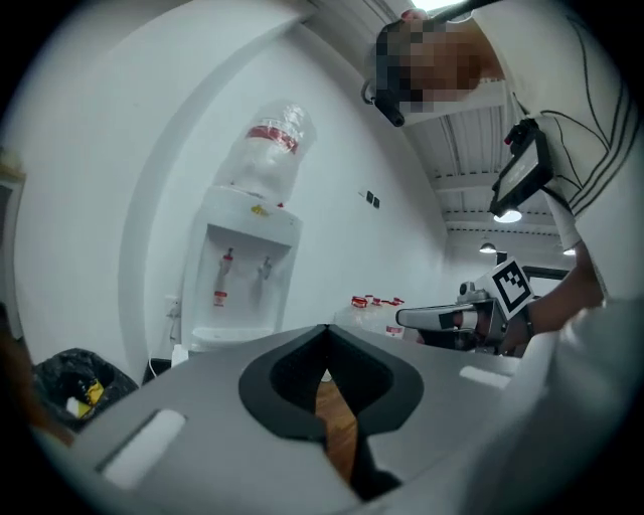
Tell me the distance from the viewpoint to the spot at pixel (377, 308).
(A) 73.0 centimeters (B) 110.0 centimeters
B
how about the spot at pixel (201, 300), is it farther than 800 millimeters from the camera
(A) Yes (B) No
B
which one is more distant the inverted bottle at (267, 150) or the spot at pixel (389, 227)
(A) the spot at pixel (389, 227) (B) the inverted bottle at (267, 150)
A
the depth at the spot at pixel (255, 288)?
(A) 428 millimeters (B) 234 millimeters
A
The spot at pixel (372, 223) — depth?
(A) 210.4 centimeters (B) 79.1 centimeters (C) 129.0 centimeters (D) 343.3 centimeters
C
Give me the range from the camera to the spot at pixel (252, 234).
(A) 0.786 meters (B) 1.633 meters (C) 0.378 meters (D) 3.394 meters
C
